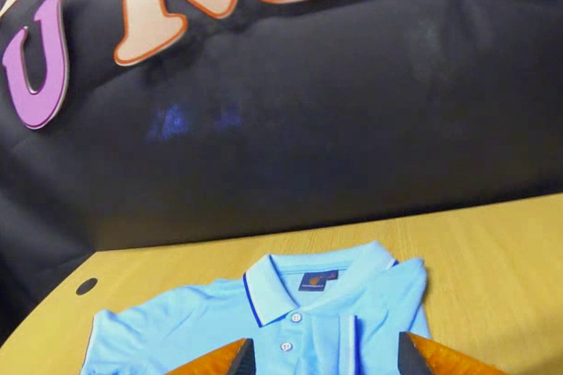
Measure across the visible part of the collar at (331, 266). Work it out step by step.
Real size ~ 15.6 cm
Edges: (248, 297), (383, 248)
Size in the image = sqrt((383 - 248)**2 + (297 - 248)**2) = 144 px
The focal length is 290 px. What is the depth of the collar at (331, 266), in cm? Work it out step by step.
Distance from the camera = focal length * real size / size in the image = 290 * 15.6 / 144 = 31.4 cm
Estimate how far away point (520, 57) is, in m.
0.242
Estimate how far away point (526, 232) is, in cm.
27.5
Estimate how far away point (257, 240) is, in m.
0.409
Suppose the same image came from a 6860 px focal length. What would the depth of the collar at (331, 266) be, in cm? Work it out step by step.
Distance from the camera = focal length * real size / size in the image = 6860 * 15.6 / 144 = 743.2 cm
